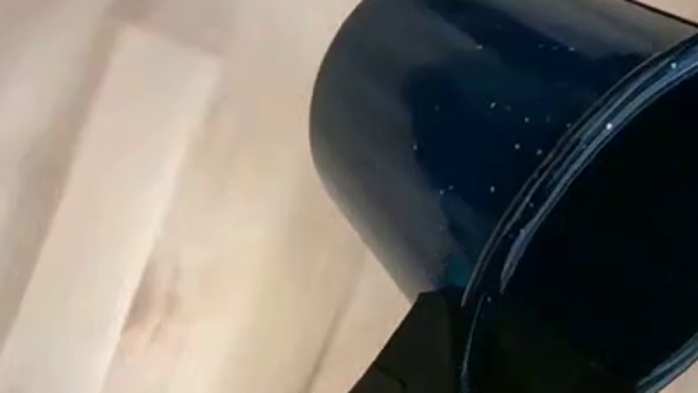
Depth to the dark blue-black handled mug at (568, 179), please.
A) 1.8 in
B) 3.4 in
B)
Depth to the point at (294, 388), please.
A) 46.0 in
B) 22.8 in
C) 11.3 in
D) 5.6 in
C)
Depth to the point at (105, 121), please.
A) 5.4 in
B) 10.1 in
B)
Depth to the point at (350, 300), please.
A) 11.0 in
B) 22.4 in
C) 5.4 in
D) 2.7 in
A)
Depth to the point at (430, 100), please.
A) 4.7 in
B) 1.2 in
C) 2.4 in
A)
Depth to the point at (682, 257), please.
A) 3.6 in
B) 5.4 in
B)
